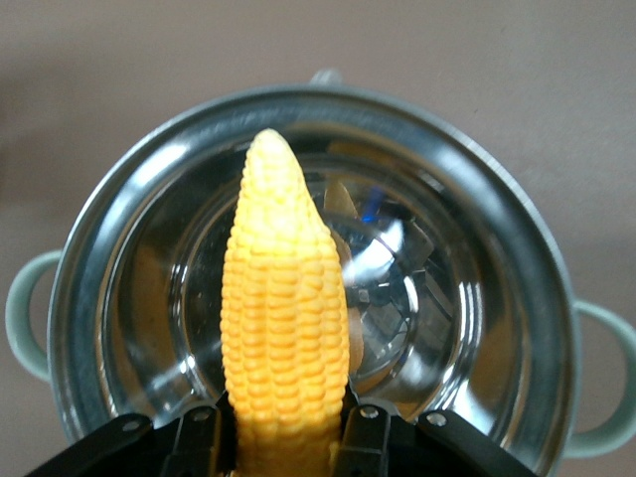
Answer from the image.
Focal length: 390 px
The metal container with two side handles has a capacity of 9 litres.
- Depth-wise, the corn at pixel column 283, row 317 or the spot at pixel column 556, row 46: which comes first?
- the corn at pixel column 283, row 317
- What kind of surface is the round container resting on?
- It is resting on a plain, brownish-grey surface.
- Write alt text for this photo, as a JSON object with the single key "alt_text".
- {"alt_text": "A black gripper holds a yellow ear of corn above a shiny metal pot with two pale green handles."}
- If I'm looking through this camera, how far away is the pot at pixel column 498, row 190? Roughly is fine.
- 0.16 metres
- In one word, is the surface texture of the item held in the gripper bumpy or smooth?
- Bumpy
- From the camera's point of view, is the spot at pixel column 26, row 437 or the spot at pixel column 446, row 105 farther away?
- the spot at pixel column 26, row 437
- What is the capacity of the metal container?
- The metal container has a capacity of 9 litres.
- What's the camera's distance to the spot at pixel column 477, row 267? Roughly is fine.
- 0.19 metres
